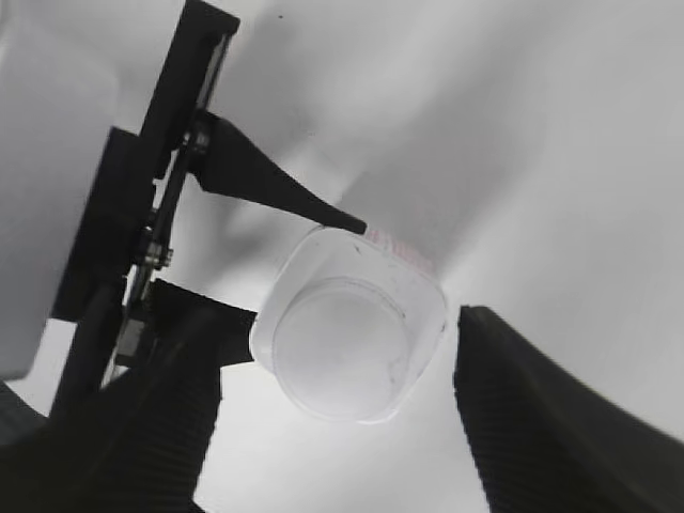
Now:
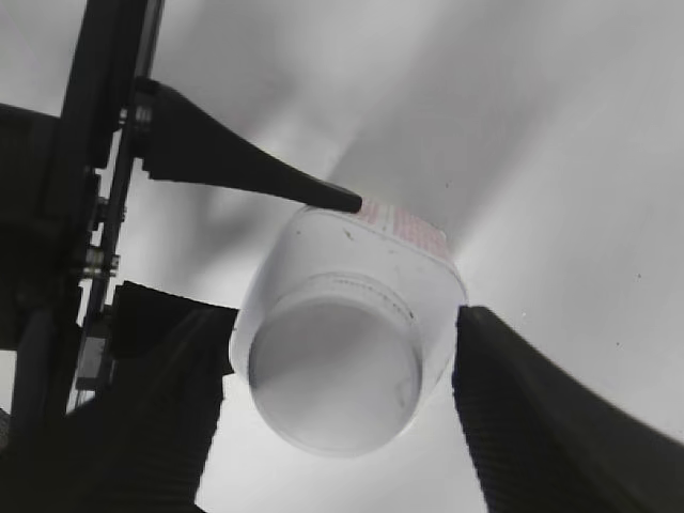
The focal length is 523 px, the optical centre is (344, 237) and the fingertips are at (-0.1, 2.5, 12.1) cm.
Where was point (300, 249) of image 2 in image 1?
[318, 257]
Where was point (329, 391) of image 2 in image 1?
[335, 367]
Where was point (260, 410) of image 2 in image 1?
[278, 378]
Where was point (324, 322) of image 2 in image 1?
[337, 311]
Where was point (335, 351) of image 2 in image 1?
[343, 335]
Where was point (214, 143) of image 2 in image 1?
[256, 166]
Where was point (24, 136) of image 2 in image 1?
[109, 146]
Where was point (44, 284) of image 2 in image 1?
[115, 266]
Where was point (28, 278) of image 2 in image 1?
[103, 260]
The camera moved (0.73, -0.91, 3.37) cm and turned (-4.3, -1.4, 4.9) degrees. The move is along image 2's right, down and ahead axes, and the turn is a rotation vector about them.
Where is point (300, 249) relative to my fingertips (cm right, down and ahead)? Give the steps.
In image 1: (318, 257)
Lens distortion: small
With the camera's turn undone = (318, 257) rotated by (4.3, 1.4, -4.9) degrees = (331, 219)
Parallax in x = 331 - 300 = 31 px
Pixels from centre = 331 - 344 = -13 px
Depth = (focal length * move right - pixels from centre * move ahead) / parallax = (523 * 0.73 - (-13) * 3.37) / 31 = (381.79 - (-43.81)) / 31 = 425.6 / 31 = 13.7 cm
Right of the camera = (x - centre x) * depth / focal length = (300 - 344) * 13.7 / 523 = -1.2 cm
Down from the camera = (y - centre y) * depth / focal length = (249 - 237) * 13.7 / 523 = 0.3 cm
Offset = (right, down, depth) - fingertips = (-1.2, 0.3, 13.7) - (-0.1, 2.5, 12.1) = (-1.1, -2.2, 1.6) cm
Between the fingers? no
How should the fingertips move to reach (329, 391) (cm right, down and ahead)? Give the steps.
In image 1: (335, 367)
Lens distortion: small
With the camera's turn undone = (335, 367) rotated by (4.3, 1.4, -4.9) degrees = (357, 326)
Parallax in y = 326 - 391 = -65 px
Pixels from centre = 326 - 237 = 89 px
Depth = (focal length * move down - pixels from centre * move ahead) / parallax = (523 * (-0.91) - 89 * 3.37) / (-65) = (-475.93 - 299.93) / (-65) = -775.86 / (-65) = 11.9 cm
Right of the camera = (x - centre x) * depth / focal length = (329 - 344) * 11.9 / 523 = -0.3 cm
Down from the camera = (y - centre y) * depth / focal length = (391 - 237) * 11.9 / 523 = 3.5 cm
Offset = (right, down, depth) - fingertips = (-0.3, 3.5, 11.9) - (-0.1, 2.5, 12.1) = (-0.2, 1.0, -0.2) cm
Between the fingers? yes
